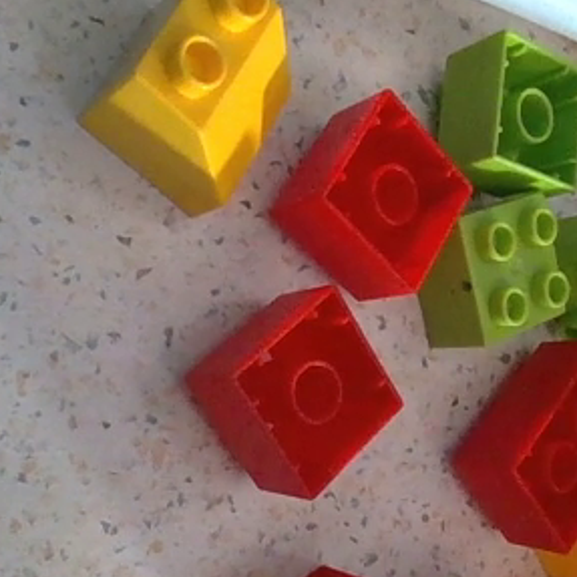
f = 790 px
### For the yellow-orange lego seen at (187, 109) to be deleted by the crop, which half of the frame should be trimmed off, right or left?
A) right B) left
B

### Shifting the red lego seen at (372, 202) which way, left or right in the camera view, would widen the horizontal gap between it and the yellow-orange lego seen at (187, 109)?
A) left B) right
B

